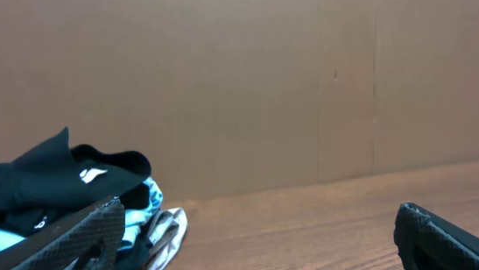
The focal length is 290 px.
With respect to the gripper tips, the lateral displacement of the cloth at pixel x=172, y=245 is 15 centimeters to the left.
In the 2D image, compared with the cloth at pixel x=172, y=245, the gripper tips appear higher.
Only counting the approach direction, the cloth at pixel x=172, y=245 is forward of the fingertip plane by 25 centimeters.
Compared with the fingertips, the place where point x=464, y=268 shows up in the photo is lower.
